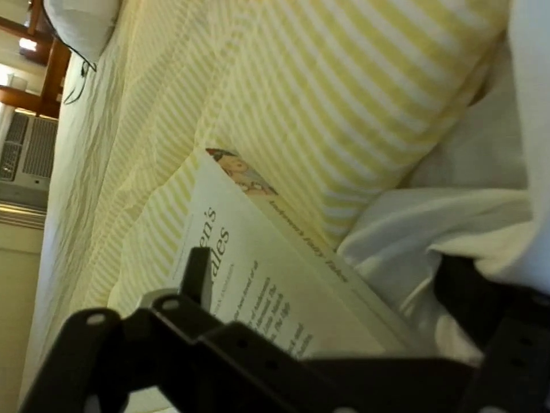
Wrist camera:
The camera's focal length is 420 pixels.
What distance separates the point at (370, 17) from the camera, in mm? around 146mm
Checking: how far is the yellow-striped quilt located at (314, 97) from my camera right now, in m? around 0.17m
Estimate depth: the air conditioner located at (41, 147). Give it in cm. around 198cm
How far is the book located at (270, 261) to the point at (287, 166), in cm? around 4cm
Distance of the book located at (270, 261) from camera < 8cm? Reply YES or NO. NO
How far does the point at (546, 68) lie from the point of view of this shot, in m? around 0.10m
